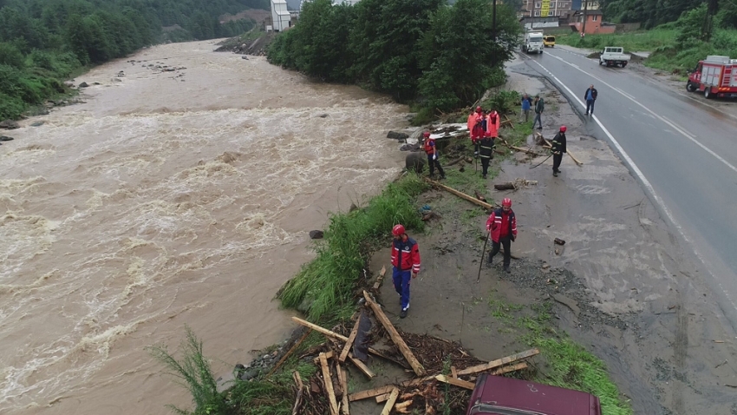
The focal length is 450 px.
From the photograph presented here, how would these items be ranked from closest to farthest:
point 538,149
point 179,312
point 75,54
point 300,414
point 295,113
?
point 300,414 < point 179,312 < point 538,149 < point 295,113 < point 75,54

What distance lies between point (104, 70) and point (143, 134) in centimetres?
3889

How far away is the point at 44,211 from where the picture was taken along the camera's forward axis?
1538 centimetres

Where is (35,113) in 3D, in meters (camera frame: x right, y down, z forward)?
(-22.36, -6.31, 29.92)

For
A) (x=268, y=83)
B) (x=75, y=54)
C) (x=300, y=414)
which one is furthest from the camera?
(x=75, y=54)

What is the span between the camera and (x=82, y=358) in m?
8.96

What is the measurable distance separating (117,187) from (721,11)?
162 ft

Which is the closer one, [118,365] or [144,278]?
[118,365]

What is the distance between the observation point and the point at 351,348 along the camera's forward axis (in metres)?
6.84

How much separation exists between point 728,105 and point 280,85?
31.9m

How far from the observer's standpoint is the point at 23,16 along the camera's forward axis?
62375mm

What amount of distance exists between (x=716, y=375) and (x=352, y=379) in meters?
5.14

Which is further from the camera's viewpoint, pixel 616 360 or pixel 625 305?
pixel 625 305

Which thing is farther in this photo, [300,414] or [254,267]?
[254,267]

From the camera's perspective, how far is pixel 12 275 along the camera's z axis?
11.8 metres

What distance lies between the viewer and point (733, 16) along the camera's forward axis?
3828 centimetres

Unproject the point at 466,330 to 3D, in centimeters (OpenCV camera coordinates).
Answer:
(160, 202, 733)

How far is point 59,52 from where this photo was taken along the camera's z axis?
54469mm

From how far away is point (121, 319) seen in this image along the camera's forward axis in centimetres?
1005

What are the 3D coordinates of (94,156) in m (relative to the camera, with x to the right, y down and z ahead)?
(-12.68, -2.34, 20.61)

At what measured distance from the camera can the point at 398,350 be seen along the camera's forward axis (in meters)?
6.80

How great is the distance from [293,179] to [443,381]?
42.8ft

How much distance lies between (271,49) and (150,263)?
5262cm
